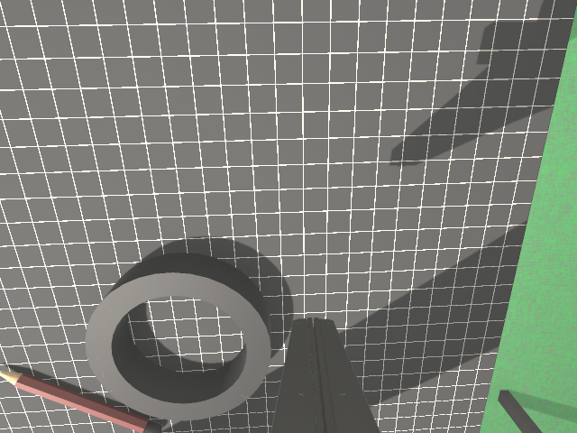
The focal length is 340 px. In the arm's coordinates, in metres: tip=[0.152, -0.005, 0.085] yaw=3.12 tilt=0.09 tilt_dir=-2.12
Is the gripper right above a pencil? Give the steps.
Pencil: at (81, 402)
Going straight down, the gripper lands at: (294, 229)
Gap right in the image: about -0.138 m
Gap up in the image: about -0.120 m
Image right, in the arm's axes = (cos(yaw), sin(yaw)) = (cos(3.12), sin(3.12)) = (-1.000, 0.022)
Image up, in the arm's axes = (-sin(yaw), cos(yaw)) = (-0.022, -1.000)
Move = gap right * image right + gap up * image up = -0.138 * (-1.000, 0.022) + (-0.120) * (-0.022, -1.000) = (0.141, 0.117) m
Target = tip + move = (0.152, -0.005) + (0.141, 0.117) = (0.293, 0.112) m
Distance to move = sqrt(0.141^2 + 0.117^2) = 0.183 m
Lined up (within 0.02 m)? 0.183 >= 0.02, so no
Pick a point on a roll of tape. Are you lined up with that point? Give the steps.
Roll of tape: at (161, 382)
Going straight down, the gripper lands at: (294, 229)
Gap right in the image: about -0.083 m
Gap up in the image: about -0.100 m
Image right, in the arm's axes = (cos(yaw), sin(yaw)) = (cos(3.12), sin(3.12)) = (-1.000, 0.022)
Image up, in the arm's axes = (-sin(yaw), cos(yaw)) = (-0.022, -1.000)
Move = gap right * image right + gap up * image up = -0.083 * (-1.000, 0.022) + (-0.100) * (-0.022, -1.000) = (0.085, 0.098) m
Target = tip + move = (0.152, -0.005) + (0.085, 0.098) = (0.237, 0.093) m
Distance to move = sqrt(0.085^2 + 0.098^2) = 0.130 m
Lined up (within 0.02 m)? 0.130 >= 0.02, so no
